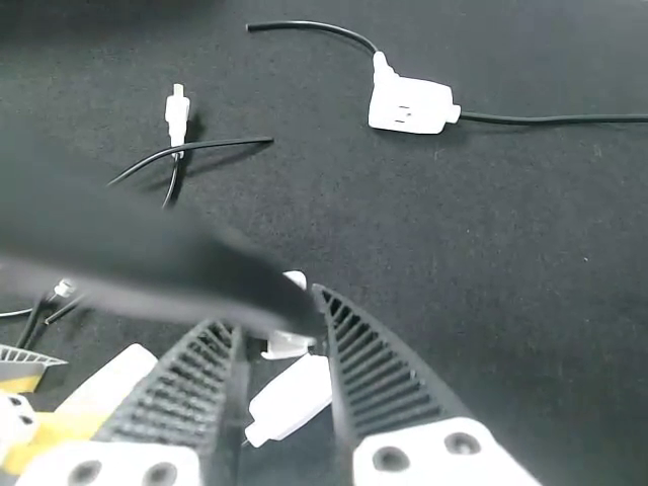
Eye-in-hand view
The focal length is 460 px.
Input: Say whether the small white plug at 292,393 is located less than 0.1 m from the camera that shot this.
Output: No
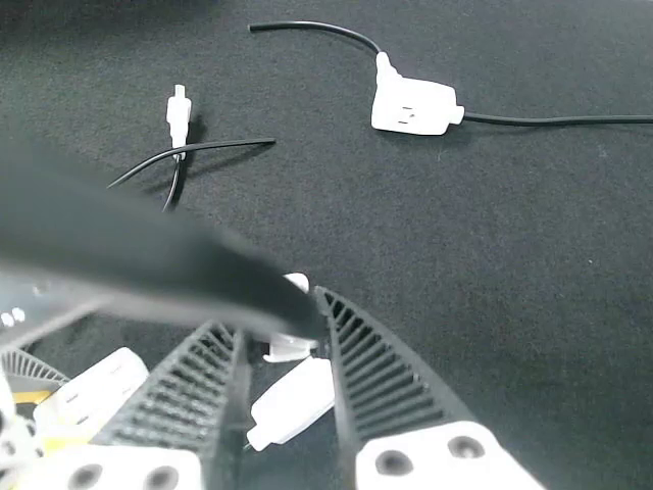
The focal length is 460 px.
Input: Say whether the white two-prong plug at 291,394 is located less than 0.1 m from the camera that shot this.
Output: No
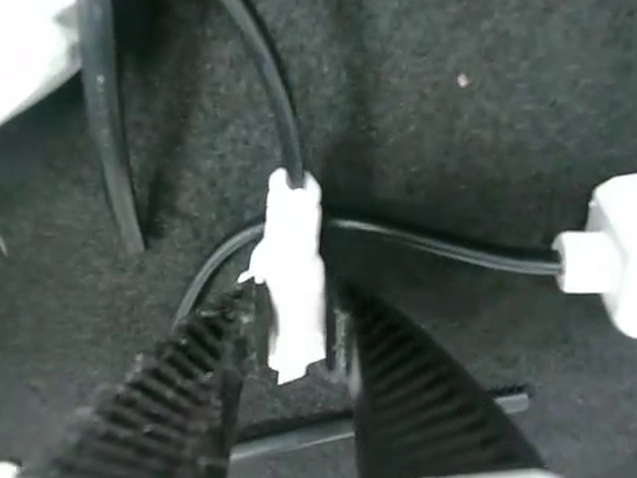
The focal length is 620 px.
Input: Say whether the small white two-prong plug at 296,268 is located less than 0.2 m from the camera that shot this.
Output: Yes
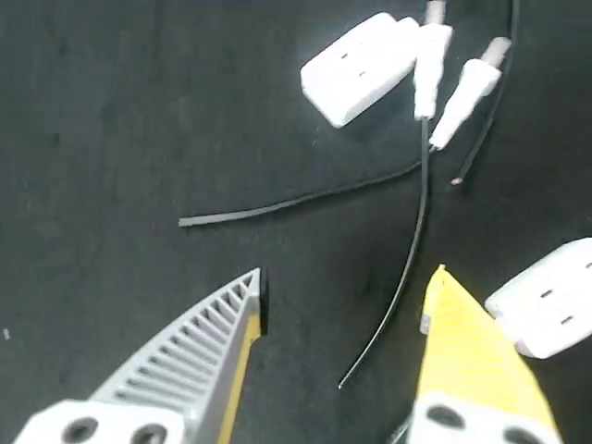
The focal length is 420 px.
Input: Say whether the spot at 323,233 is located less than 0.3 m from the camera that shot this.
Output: Yes
